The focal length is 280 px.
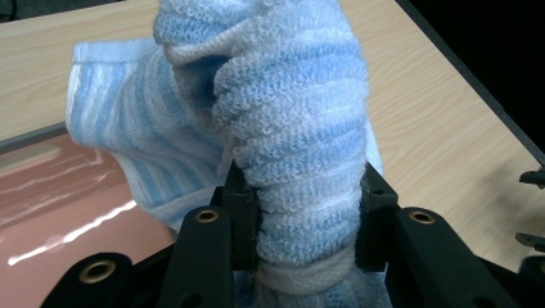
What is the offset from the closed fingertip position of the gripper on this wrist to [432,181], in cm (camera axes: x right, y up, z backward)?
(20.9, -3.0, -26.7)

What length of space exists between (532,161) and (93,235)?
614 mm

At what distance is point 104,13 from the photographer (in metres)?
0.373

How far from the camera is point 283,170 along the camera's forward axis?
73 mm

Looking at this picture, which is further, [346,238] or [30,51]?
[30,51]

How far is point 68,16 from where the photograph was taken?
35.9cm

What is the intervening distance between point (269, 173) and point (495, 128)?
0.521m

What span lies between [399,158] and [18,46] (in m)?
0.497

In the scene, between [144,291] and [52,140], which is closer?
[144,291]

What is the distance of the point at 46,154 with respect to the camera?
0.283 m

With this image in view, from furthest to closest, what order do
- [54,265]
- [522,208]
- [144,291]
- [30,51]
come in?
[522,208], [30,51], [54,265], [144,291]

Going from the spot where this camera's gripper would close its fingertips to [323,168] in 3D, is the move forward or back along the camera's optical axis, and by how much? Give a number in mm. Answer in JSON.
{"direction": "back", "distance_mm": 41}

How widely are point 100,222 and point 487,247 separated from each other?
46.2 centimetres

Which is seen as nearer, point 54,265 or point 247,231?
point 247,231

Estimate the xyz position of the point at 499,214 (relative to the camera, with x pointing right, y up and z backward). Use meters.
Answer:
(0.315, -0.084, -0.384)

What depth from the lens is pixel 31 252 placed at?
25.6 cm

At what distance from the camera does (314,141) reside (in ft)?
0.235

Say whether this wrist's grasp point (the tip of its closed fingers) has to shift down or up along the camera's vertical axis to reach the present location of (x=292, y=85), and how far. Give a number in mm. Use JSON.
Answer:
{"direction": "up", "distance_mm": 25}

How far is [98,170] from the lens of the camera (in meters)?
0.290

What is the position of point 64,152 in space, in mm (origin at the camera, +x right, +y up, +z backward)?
(-215, 2, -287)

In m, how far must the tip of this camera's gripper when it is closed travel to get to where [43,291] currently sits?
0.279

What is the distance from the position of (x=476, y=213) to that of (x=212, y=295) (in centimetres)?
44.0

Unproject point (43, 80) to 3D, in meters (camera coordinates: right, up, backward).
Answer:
(-0.267, 0.086, -0.321)

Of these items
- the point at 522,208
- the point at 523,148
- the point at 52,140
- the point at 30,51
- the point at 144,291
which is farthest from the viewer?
the point at 523,148

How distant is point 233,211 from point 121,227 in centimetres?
25.1

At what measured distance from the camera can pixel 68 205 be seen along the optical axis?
27.4 centimetres

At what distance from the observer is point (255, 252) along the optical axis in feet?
0.264
